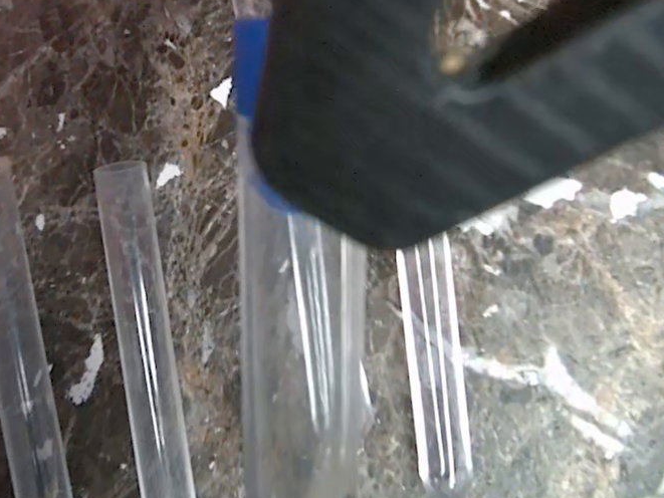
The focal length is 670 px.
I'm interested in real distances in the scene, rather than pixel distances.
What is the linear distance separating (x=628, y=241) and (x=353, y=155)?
16.9cm

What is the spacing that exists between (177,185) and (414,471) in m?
0.102

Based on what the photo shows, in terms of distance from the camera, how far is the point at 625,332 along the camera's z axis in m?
0.198

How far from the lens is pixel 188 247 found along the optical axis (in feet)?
0.655

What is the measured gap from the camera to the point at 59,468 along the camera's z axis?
19.8 centimetres

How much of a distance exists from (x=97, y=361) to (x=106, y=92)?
75 millimetres

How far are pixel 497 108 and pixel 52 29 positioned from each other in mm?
190

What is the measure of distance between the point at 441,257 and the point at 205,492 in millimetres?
92

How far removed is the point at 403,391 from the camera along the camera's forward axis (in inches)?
7.82

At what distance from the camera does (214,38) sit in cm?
20.0

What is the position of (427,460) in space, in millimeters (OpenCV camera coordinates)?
(25, 53, 198)

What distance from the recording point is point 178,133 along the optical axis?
199 millimetres

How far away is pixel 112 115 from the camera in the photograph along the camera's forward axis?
200 millimetres

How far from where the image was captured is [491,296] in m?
0.199

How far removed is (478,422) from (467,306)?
0.030 metres

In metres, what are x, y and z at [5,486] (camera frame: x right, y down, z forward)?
(-0.095, 0.063, 0.200)

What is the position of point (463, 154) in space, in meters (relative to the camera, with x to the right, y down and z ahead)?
(0.009, -0.007, 0.049)

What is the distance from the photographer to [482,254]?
7.82 inches
